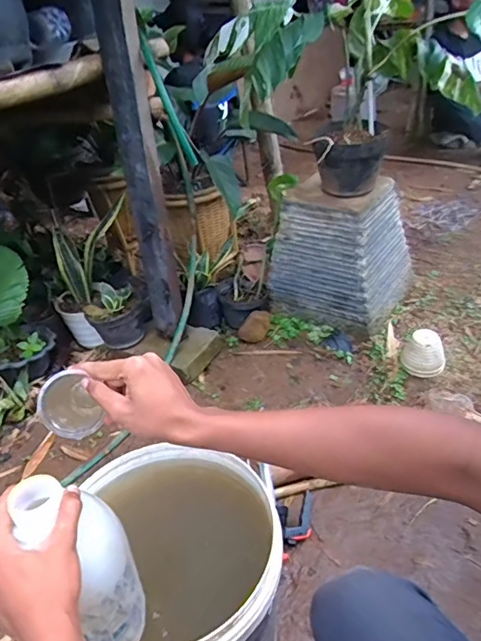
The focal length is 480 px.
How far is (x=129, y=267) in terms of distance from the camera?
214.1 centimetres

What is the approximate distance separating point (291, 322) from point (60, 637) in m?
1.367

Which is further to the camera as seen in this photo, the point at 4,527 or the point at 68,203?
the point at 68,203

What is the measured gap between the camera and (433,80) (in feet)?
4.522

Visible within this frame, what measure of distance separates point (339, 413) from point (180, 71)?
2.602 metres

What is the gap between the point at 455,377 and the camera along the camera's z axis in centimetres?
140.0

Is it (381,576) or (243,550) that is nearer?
(381,576)

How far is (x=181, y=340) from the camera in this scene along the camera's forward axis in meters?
1.555

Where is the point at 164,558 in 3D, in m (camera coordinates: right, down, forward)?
(-0.110, 0.345, 0.689)

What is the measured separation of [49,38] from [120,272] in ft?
2.627

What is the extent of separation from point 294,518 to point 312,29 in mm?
1118

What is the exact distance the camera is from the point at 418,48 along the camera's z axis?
4.332 ft

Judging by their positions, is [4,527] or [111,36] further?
[111,36]

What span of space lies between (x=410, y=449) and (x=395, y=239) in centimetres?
134.3

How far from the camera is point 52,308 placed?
167.3 centimetres

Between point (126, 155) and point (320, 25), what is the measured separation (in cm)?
57.2

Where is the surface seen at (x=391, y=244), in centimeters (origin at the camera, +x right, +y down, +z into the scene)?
(50.1, -25.1, 160.9)

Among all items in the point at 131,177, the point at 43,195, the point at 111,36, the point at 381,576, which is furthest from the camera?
the point at 43,195

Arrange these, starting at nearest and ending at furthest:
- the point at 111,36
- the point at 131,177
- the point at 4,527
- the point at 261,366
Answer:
1. the point at 4,527
2. the point at 111,36
3. the point at 131,177
4. the point at 261,366

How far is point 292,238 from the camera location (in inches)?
62.78

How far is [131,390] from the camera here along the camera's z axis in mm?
471

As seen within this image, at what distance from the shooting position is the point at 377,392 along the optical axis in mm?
1404

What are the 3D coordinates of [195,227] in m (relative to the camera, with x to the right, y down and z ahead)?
(-0.146, -0.301, 1.600)
